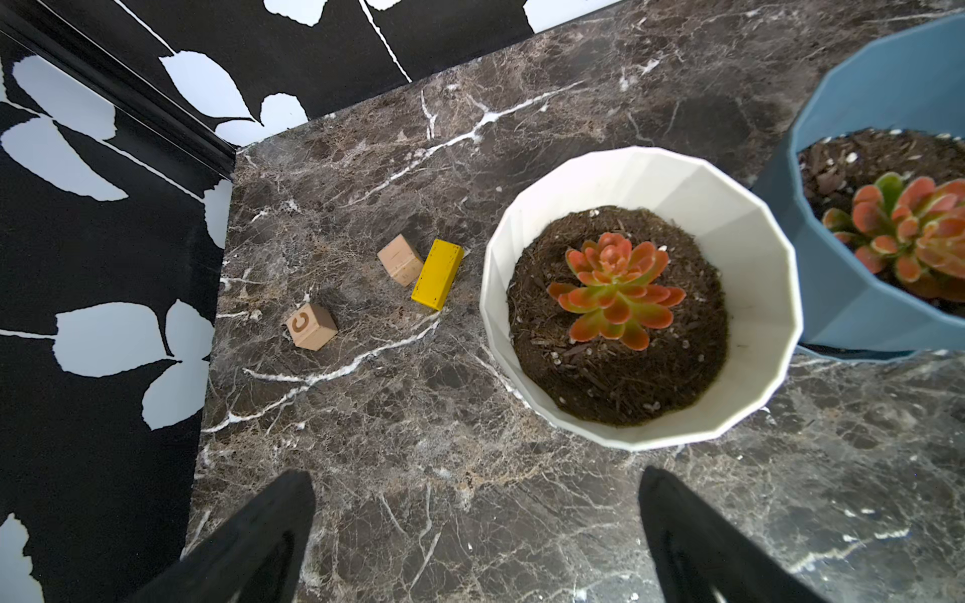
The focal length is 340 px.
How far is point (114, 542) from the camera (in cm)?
31.5
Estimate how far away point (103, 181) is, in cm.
36.1
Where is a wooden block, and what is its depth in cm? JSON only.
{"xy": [313, 327], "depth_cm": 31.7}
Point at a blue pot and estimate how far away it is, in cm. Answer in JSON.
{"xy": [869, 80], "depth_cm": 17.1}
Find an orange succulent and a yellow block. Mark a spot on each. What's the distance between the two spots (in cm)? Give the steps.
Orange succulent: pixel (621, 304), depth ≈ 17.3 cm
Yellow block: pixel (437, 277), depth ≈ 31.2 cm
Gap in the image plane ≈ 11.1 cm
Depth gap = 31.2 − 17.3 = 13.9 cm
Straight-line distance = √(gap in the image plane² + depth gap²) = √(11.1² + 13.9²) = 17.8 cm
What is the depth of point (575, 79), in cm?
34.8
